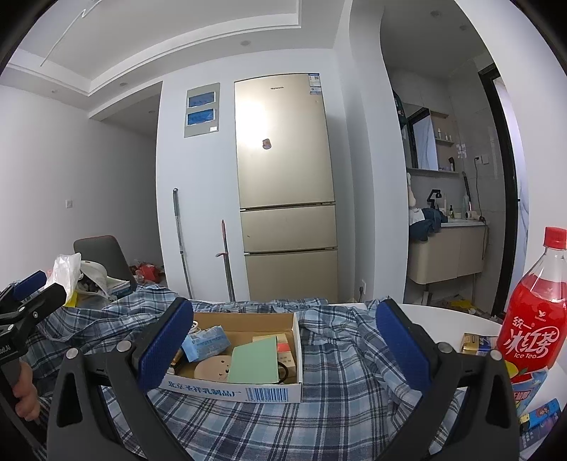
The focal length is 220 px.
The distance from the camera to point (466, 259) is 118.6 centimeters.
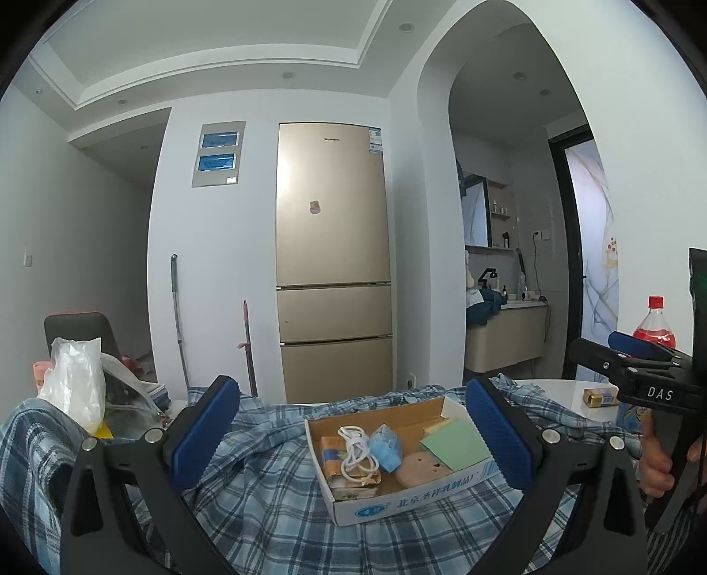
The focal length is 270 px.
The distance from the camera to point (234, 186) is 153.4 centimeters.
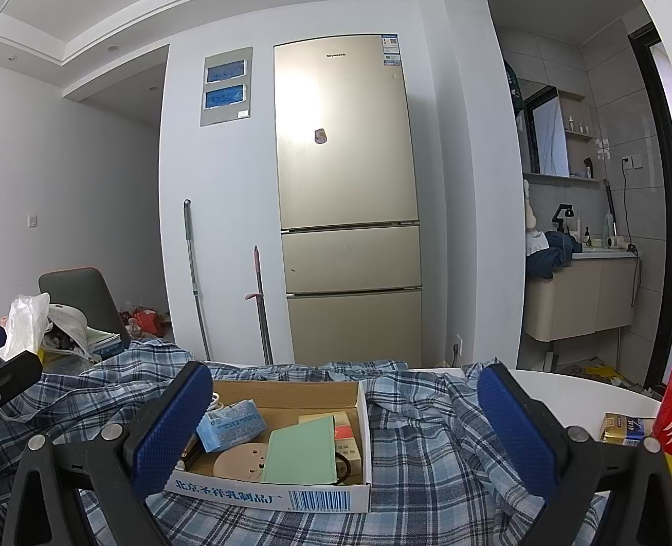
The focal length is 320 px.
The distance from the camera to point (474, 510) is 18.8 centimeters.
